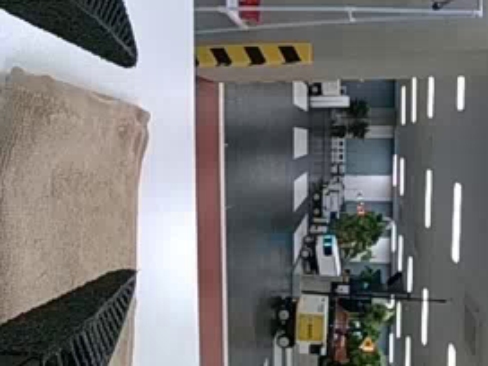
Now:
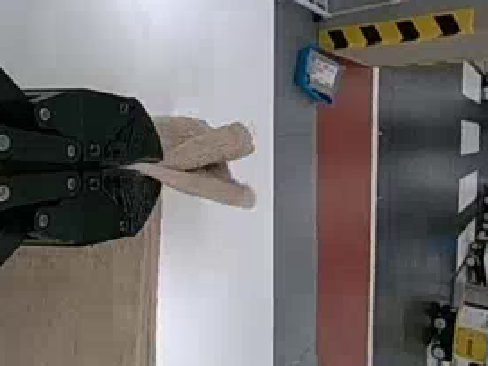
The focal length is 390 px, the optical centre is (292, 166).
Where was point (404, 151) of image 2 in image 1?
[248, 159]
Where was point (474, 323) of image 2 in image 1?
[312, 309]
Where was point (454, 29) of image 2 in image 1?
[295, 58]
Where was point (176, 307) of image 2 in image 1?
[140, 365]
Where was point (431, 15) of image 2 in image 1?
[275, 45]
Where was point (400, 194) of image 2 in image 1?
[246, 200]
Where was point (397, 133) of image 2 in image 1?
[241, 142]
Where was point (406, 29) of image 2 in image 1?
[253, 54]
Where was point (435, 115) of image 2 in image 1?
[272, 124]
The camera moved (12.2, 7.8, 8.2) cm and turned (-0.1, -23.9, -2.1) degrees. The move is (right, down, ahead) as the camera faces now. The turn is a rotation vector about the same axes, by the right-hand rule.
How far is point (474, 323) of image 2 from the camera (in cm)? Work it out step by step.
Same point in image 1: (312, 309)
Lens distortion: small
Without the rotation = (312, 309) rotated by (0.1, 23.9, 2.1) degrees = (483, 329)
Shift in x = 483 - 474 = 9 px, too small to triangulate
Depth ≈ 470.0 cm
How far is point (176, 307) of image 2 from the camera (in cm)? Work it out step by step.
Same point in image 1: (140, 365)
Lens distortion: small
Without the rotation = (140, 365) rotated by (0.1, 23.9, 2.1) degrees = (303, 348)
Shift in x = 303 - 176 = 127 px
Pixels from centre = 303 - 292 = 11 px
Depth = (focal length * move right - pixels from centre * move ahead) / shift = (390 * 12.2 - 11 * 8.2) / 127 = (4758 - 90.2) / 127 = 4667.8 / 127 = 36.8 cm
